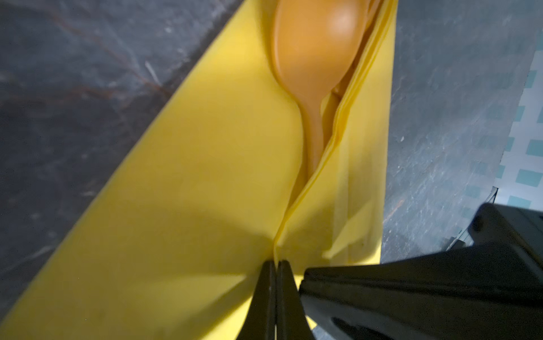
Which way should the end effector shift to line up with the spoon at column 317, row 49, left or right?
right
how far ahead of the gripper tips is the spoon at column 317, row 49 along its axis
0.019m
